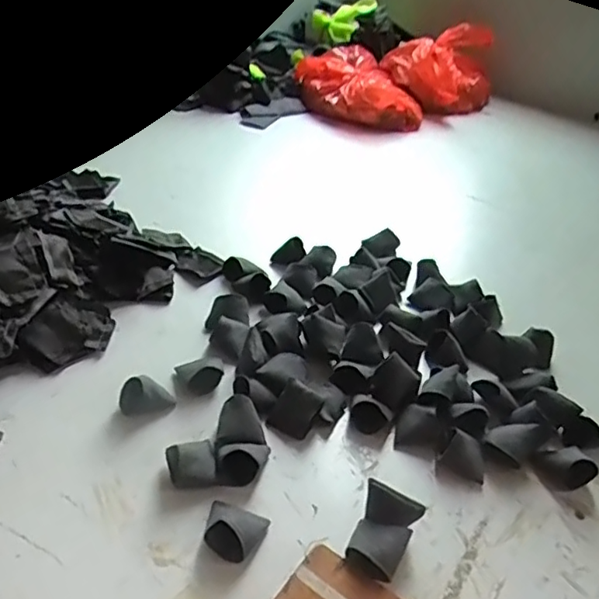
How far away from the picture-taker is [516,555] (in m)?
0.425

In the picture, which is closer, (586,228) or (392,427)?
(392,427)

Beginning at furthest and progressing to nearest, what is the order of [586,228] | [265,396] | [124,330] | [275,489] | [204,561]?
[586,228] → [124,330] → [265,396] → [275,489] → [204,561]

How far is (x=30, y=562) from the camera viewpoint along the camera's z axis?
38.3 cm

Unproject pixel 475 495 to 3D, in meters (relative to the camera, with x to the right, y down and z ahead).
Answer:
(0.138, 0.154, 0.461)

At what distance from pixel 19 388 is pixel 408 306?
394 millimetres

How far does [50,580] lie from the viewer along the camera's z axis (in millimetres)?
375

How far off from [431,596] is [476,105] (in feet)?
3.366

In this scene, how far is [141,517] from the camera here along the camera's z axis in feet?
1.369

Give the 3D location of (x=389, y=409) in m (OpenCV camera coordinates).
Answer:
(0.078, 0.095, 0.505)

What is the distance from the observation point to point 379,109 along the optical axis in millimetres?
1054

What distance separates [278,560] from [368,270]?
0.347 m

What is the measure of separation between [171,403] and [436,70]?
3.030 ft

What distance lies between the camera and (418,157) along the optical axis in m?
1.039

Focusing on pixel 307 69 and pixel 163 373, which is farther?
pixel 307 69

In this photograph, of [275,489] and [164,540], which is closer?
[164,540]

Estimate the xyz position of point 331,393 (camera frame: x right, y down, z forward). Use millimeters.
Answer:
(28, 83, 517)

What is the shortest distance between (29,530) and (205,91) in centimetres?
85.1

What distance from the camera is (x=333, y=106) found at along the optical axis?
1.063 meters

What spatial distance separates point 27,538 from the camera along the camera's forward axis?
396 millimetres

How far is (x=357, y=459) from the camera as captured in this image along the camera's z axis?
47.8 cm

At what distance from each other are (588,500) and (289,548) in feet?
0.797

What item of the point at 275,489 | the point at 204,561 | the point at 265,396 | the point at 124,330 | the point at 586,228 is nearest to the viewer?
the point at 204,561
